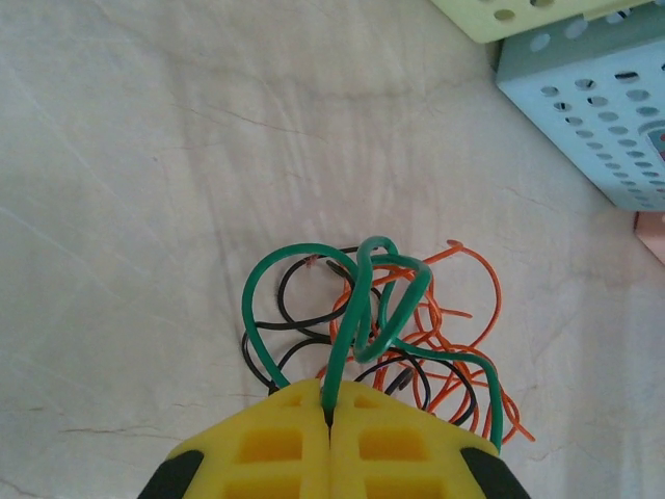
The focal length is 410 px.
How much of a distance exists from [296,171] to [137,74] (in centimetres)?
5.5

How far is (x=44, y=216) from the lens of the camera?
9.9 cm

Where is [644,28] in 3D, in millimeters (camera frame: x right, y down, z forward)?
(115, -80, 147)

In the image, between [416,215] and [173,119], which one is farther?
[416,215]

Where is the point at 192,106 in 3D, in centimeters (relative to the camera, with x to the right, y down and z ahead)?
(-3.9, -4.2, 11.9)

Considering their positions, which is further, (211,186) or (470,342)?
(470,342)

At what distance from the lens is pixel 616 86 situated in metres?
0.17

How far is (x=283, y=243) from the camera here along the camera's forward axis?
139mm

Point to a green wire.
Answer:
(358, 301)

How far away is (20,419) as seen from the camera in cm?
9.9

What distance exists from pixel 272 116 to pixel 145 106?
0.04 m

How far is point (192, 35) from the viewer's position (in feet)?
0.39

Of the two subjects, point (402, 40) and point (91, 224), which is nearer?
point (91, 224)

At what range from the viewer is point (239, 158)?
128 mm

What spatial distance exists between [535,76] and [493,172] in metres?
0.05

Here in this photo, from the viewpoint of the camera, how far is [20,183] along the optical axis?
0.315ft

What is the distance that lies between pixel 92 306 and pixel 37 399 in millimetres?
26

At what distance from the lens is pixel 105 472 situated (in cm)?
11.0
